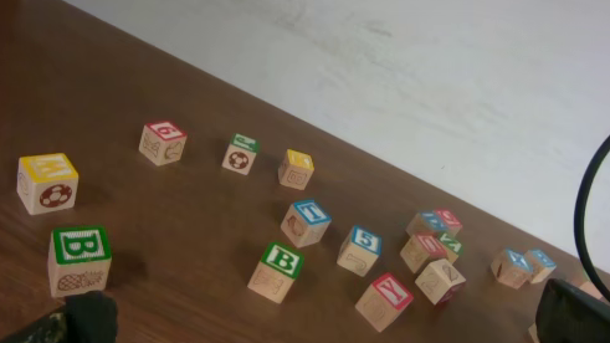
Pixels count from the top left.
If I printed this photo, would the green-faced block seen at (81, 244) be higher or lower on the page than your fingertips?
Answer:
The green-faced block seen at (81, 244) is higher in the photo.
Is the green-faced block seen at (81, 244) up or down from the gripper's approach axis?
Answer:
To aim directly at the green-faced block seen at (81, 244), the end effector must shift, in its own frame, down.
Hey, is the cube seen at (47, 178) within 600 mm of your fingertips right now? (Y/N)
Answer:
Y
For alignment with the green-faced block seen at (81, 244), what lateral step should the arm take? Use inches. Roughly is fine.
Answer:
For the fingers to line up with the green-faced block seen at (81, 244), the hand should shift 6 in to the left.
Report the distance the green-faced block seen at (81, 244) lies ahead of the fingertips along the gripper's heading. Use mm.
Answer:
Moving straight along its axis, the tool tip reaches the level of the green-faced block seen at (81, 244) after 134 mm.
